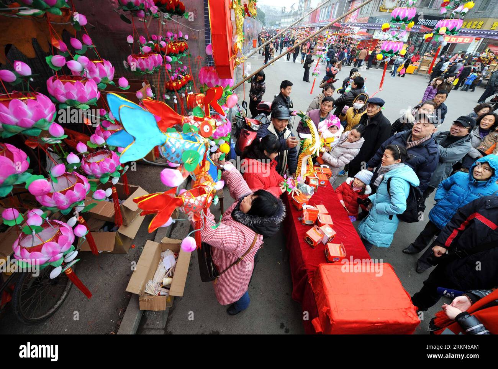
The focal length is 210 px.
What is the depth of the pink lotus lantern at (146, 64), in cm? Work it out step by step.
Opposite edges: (126, 64), (163, 60)
Physical size: about 40.5 cm
Size in the image = sqrt((163 - 126)^2 + (64 - 60)^2) = 37 px
Depth = focal length * physical size / size in the image = 210 * 40.5 / 37 = 229.9 cm
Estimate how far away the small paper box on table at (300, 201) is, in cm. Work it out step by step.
Opposite edges: (291, 198), (309, 198)
Physical size: about 22.1 cm
Size in the image = 309 - 291 = 18 px
Depth = focal length * physical size / size in the image = 210 * 22.1 / 18 = 257.8 cm
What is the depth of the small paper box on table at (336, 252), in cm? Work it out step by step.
Opposite edges: (325, 252), (346, 252)
Physical size: about 20.6 cm
Size in the image = 346 - 325 = 21 px
Depth = focal length * physical size / size in the image = 210 * 20.6 / 21 = 206.0 cm
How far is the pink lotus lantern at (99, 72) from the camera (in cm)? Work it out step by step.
Opposite edges: (84, 69), (114, 69)
Physical size: about 21.4 cm
Size in the image = 114 - 84 = 30 px
Depth = focal length * physical size / size in the image = 210 * 21.4 / 30 = 149.8 cm
